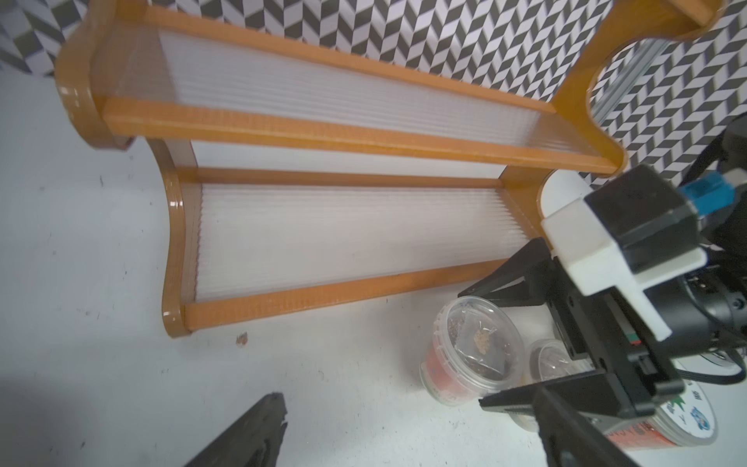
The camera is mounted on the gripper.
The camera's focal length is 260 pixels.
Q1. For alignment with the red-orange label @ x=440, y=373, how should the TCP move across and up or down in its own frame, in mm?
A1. right 34, then down 79

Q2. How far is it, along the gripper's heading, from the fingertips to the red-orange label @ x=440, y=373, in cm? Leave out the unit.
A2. 7.5

